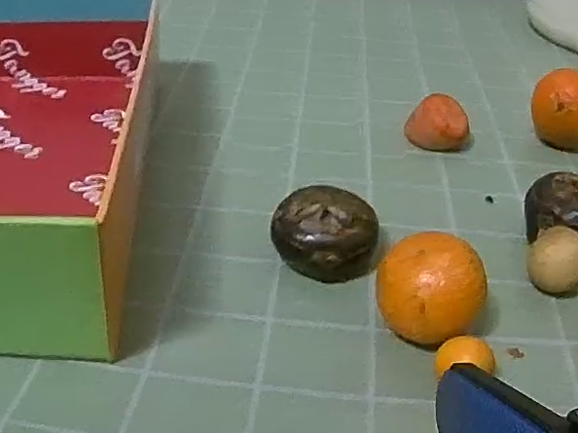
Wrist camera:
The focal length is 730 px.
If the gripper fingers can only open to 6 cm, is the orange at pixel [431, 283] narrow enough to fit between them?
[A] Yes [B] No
A
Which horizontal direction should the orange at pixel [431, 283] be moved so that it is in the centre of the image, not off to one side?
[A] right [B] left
B
